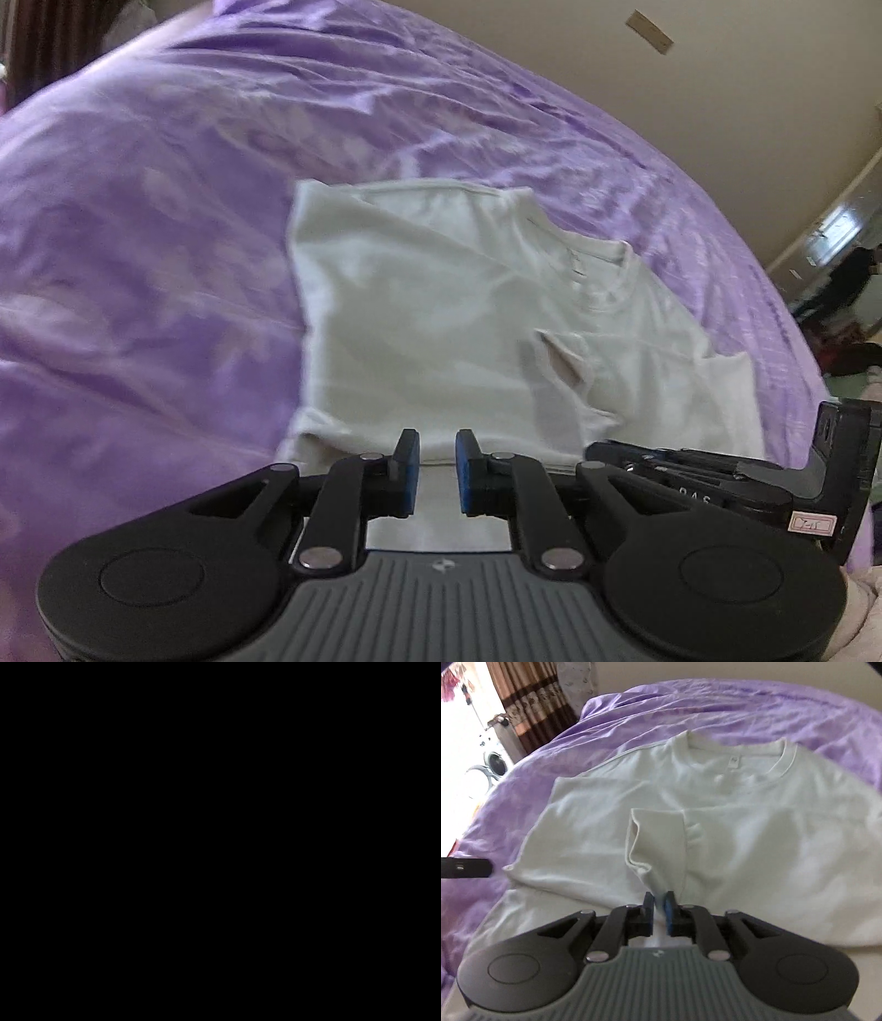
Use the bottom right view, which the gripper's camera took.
Tell me the distance from the viewpoint to the white T-shirt seen at x=758, y=828. Roughly is fine.
Answer: About 18 cm
closer to camera: the point at x=690, y=829 or the point at x=580, y=723?
Answer: The point at x=690, y=829
Give me the range from the camera to the point at x=499, y=845. Roughly is fine.
Answer: About 27 cm
